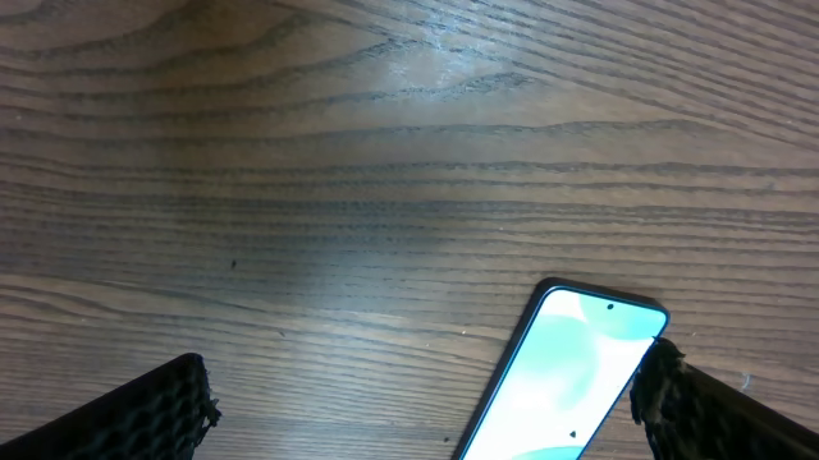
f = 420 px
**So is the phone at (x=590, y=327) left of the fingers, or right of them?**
Right, as far as I can tell.

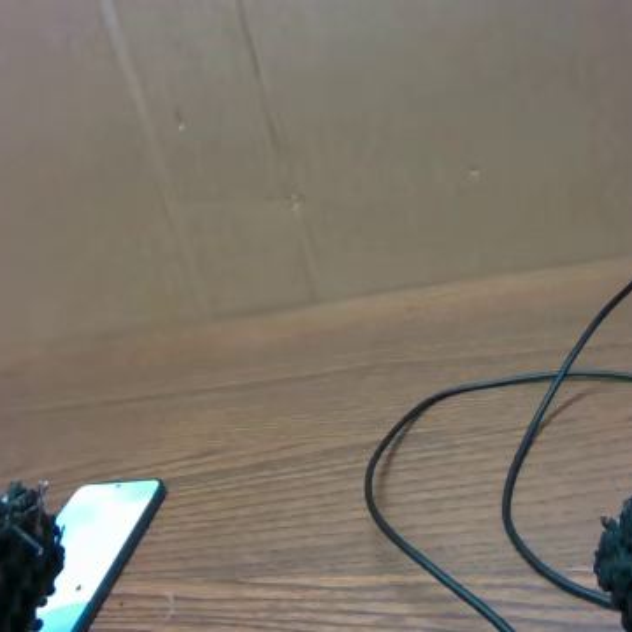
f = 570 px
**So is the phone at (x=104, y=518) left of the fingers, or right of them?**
Left, as far as I can tell.

